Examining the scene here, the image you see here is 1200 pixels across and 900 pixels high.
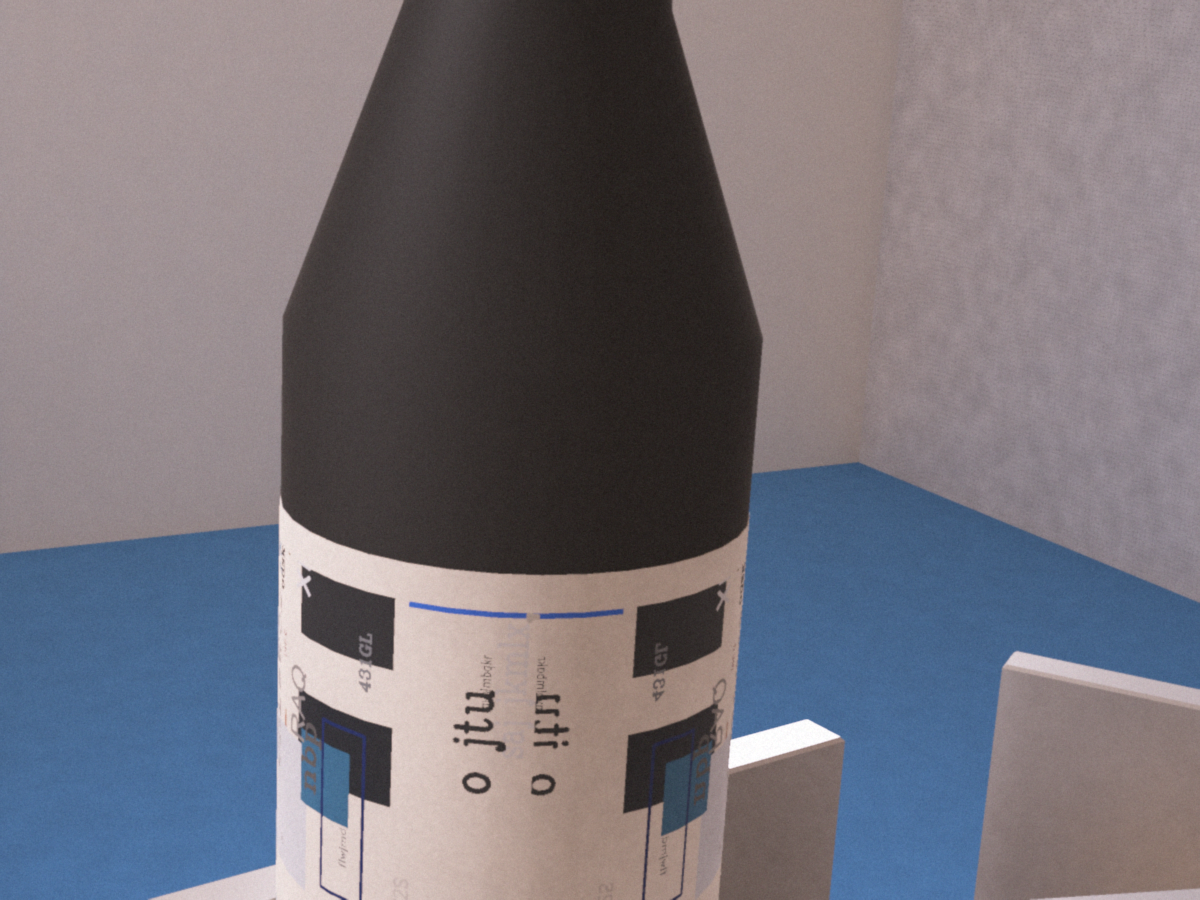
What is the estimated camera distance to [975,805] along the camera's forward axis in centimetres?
273.5

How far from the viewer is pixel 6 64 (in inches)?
133.28

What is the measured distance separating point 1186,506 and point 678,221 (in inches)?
148.22

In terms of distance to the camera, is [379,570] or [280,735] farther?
[280,735]

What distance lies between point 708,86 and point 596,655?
408.9cm

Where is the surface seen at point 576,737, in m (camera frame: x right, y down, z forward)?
(-0.003, 0.033, 0.205)

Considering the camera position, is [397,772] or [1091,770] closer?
[397,772]

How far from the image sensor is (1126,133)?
3.81 meters

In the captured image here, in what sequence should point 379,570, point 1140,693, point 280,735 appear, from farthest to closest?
point 1140,693 > point 280,735 > point 379,570

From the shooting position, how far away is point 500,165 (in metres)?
0.20

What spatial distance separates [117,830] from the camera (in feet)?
8.21

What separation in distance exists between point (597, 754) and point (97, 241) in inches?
138.97

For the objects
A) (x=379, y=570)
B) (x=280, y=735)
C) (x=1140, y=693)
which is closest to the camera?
(x=379, y=570)

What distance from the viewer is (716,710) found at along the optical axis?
0.722ft

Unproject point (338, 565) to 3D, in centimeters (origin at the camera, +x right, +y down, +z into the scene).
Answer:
(-3.1, 1.4, 20.6)

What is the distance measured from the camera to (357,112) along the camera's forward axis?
3.76 meters

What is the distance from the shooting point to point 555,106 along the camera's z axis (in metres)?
0.20

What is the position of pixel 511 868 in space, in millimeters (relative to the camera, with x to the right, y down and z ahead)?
(-10, 49, 208)

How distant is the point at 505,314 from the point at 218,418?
367.7cm

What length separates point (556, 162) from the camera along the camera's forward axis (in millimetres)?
195

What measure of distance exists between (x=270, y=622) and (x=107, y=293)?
2.613ft

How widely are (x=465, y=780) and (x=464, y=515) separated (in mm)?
32
